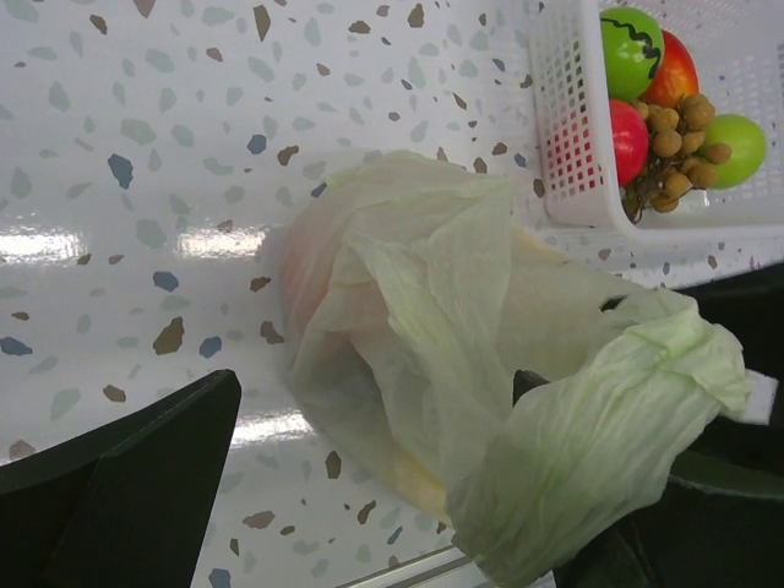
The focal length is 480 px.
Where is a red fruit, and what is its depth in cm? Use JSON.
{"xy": [630, 131], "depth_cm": 40.1}
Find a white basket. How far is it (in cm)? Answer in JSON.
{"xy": [733, 37], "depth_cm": 54.1}
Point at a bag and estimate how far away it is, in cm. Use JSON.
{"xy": [420, 300], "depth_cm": 20.3}
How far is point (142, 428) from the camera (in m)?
0.096
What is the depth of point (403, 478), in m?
0.356
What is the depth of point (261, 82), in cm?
34.0
